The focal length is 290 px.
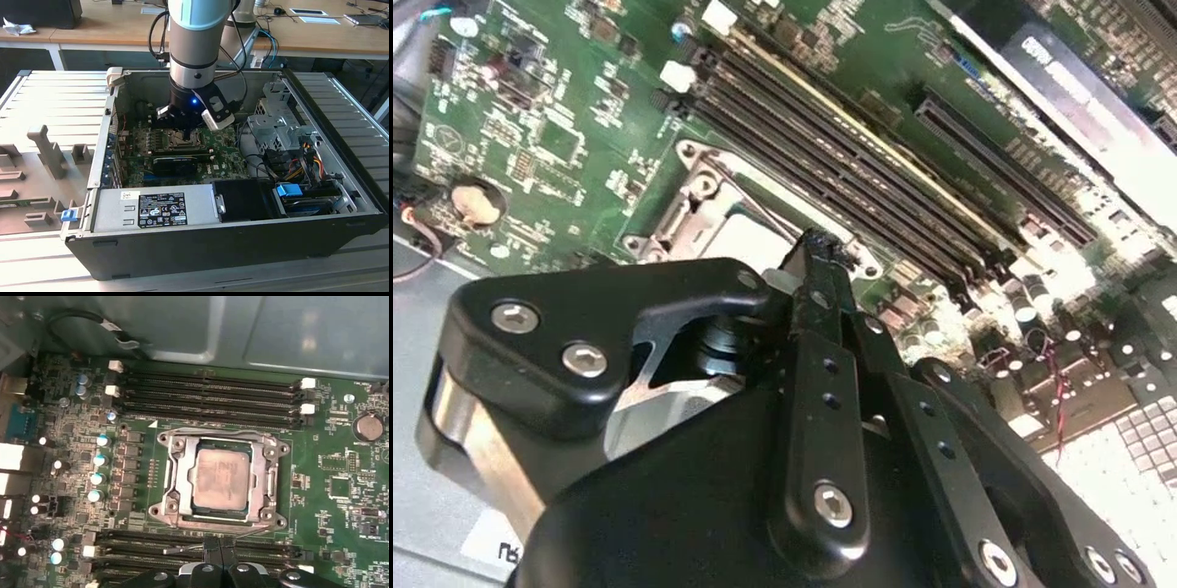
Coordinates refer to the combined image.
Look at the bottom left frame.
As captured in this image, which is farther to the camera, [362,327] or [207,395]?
[207,395]

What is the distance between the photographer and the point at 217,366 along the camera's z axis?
235 millimetres

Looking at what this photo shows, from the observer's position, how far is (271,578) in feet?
0.36

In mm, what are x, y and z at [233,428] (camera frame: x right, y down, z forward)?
(30, -10, 225)

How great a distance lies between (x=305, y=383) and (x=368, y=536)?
12.5 cm

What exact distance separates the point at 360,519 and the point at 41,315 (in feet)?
0.87

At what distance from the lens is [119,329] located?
194mm

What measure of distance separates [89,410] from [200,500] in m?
0.11

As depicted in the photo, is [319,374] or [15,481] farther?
[319,374]

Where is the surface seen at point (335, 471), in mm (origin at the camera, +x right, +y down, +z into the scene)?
(110, 23, 220)

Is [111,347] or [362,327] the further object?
[111,347]

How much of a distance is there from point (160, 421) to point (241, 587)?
5.84 inches

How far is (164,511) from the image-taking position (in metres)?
0.21

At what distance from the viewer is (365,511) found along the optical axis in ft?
0.66

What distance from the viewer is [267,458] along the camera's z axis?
21.6 centimetres

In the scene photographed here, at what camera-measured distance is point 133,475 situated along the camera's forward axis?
21.3cm

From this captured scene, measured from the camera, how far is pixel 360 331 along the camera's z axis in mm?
170
